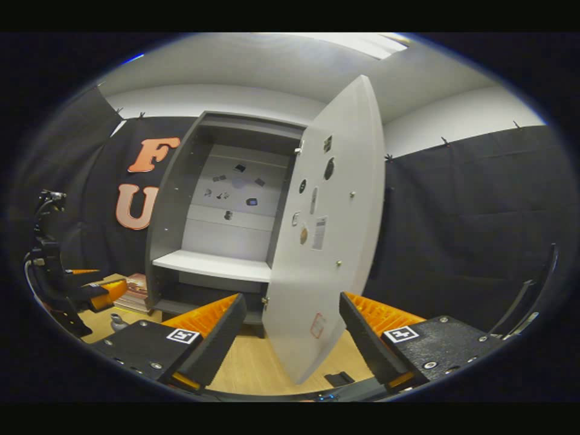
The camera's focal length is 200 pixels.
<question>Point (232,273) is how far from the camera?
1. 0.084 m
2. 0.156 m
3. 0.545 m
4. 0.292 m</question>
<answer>3</answer>
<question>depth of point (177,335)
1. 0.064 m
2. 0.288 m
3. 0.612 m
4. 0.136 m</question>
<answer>1</answer>
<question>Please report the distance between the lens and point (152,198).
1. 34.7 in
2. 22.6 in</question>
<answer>1</answer>
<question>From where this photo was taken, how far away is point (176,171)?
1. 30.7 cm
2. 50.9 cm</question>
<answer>2</answer>
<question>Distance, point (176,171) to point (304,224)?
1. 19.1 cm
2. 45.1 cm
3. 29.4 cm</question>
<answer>2</answer>
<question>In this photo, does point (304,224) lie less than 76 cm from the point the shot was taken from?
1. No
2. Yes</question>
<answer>2</answer>
